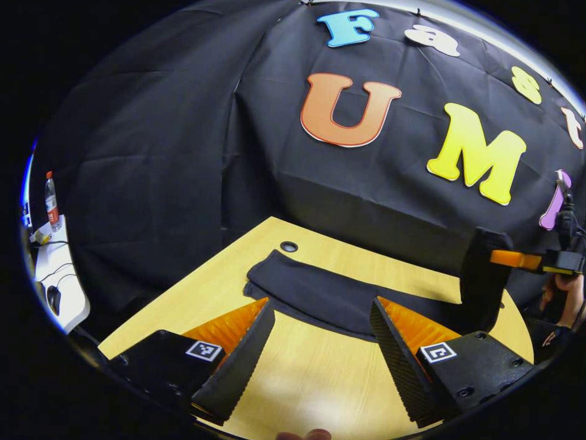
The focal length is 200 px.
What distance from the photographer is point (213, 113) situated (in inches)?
23.97

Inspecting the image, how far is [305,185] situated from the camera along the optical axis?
67.5cm

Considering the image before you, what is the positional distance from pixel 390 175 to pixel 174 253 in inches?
36.09

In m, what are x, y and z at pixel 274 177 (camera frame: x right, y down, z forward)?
(-0.071, -0.174, 0.709)

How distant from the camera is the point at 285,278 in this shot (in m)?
0.428

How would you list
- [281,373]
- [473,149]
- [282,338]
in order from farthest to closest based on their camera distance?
[473,149]
[282,338]
[281,373]

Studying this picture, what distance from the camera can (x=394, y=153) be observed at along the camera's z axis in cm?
53.3

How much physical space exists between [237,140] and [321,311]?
70.2cm

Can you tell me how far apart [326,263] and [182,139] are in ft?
2.241

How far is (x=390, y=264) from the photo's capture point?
23.40 inches

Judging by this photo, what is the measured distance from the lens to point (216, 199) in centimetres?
80.0

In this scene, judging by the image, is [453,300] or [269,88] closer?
[453,300]

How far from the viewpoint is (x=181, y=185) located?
26.63 inches

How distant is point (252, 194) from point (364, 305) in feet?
1.999

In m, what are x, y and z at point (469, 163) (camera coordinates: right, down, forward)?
(0.549, -0.215, 0.429)

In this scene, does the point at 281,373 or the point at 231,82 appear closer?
the point at 281,373

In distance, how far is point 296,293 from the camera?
1.286 ft

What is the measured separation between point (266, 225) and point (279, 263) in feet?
0.816

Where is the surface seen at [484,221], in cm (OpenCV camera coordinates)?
(65.6, 0.1, 45.8)

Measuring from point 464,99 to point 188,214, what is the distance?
1134mm

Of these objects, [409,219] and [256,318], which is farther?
[409,219]

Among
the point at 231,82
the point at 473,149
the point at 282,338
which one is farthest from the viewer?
the point at 231,82

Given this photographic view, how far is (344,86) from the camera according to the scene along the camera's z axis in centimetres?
51.9
